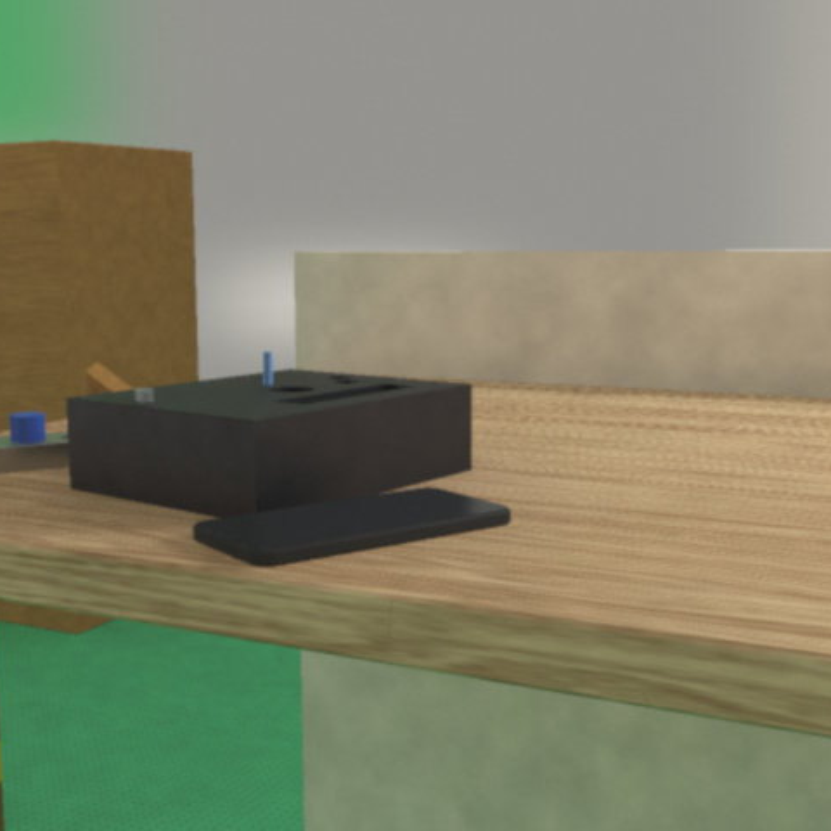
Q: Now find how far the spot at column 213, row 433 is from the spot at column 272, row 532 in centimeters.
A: 9
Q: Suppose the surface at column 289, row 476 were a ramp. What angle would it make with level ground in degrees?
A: 90
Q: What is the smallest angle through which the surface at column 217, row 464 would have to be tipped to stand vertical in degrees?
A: 0
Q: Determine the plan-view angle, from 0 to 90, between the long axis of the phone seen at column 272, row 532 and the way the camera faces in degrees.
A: 54
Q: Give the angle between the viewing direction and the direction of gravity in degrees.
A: 82
